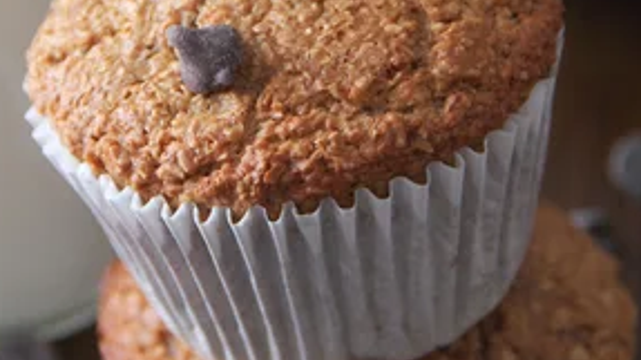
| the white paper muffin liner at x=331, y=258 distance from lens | 14.5in |
